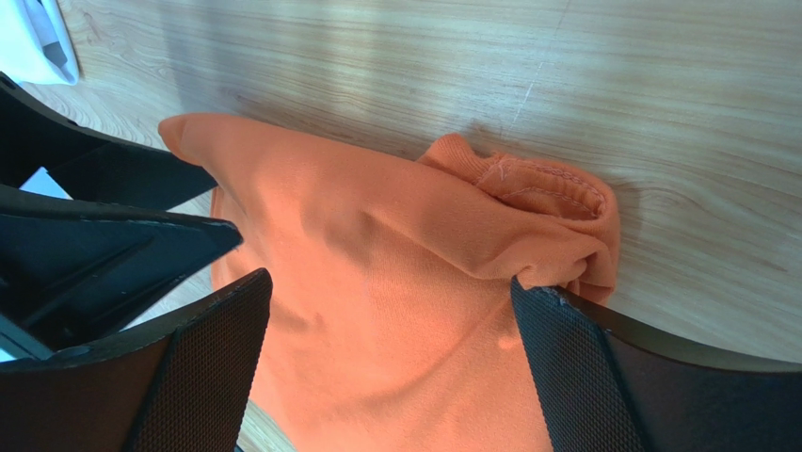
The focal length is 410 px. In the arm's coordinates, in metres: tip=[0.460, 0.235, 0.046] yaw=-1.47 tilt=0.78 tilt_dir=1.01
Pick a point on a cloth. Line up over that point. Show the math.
Cloth: at (376, 273)
Spot straight below the gripper: (404, 264)
Error right in the picture ≈ -0.012 m
Error up in the picture ≈ -0.007 m
Picture right, in the arm's axes = (cos(yaw), sin(yaw)) = (cos(-1.47), sin(-1.47)) = (0.101, -0.995)
Picture up, in the arm's axes = (-sin(yaw), cos(yaw)) = (0.995, 0.101)
Move = error right · picture right + error up · picture up = -0.012 · (0.101, -0.995) + (-0.007) · (0.995, 0.101) = (-0.008, 0.011) m
New position = tip + move = (0.460, 0.235) + (-0.008, 0.011) = (0.452, 0.246) m
Distance to move = √((-0.008)² + 0.011²) = 0.014 m
Lined up already (within 0.02 m)? 0.014 < 0.02, so yes
